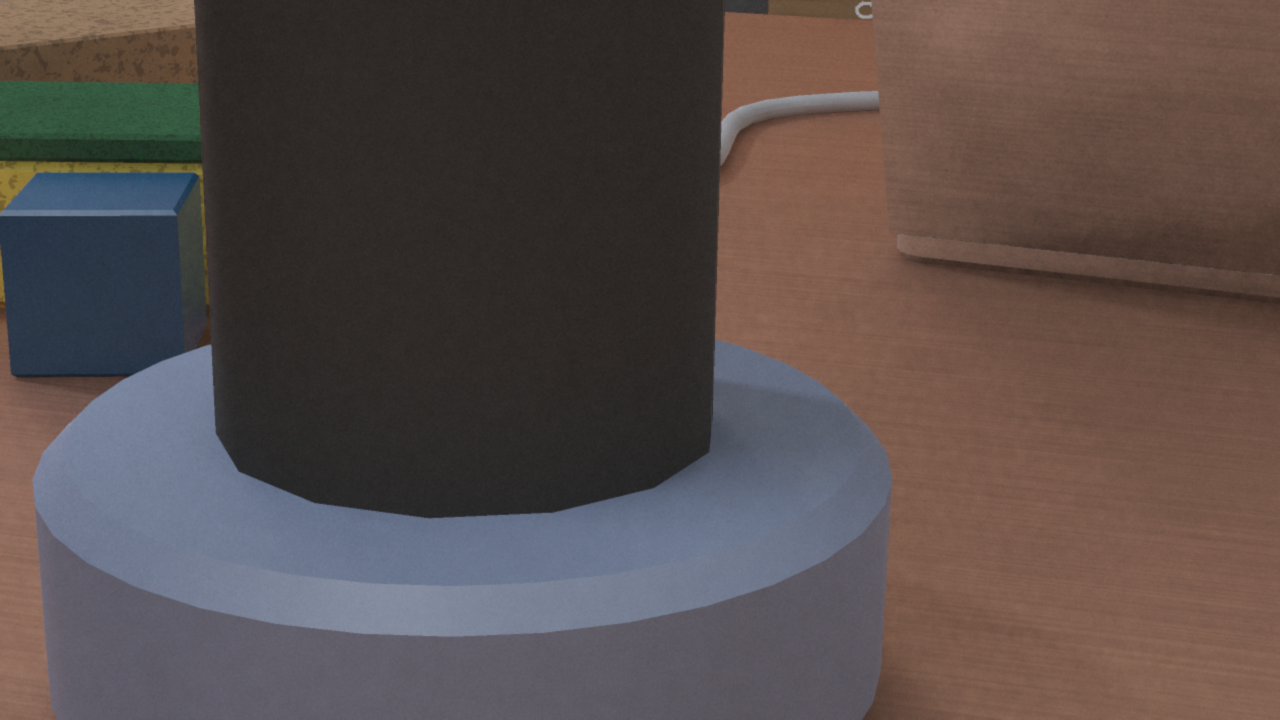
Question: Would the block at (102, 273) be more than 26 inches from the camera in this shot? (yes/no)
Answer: no

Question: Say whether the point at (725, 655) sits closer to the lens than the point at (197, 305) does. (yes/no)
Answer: yes

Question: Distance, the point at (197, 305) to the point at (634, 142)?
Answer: about 8 inches

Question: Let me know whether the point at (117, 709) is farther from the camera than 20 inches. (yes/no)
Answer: no

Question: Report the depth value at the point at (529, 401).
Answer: about 9 inches

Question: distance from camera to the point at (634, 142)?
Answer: about 9 inches

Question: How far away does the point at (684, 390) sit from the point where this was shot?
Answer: about 10 inches

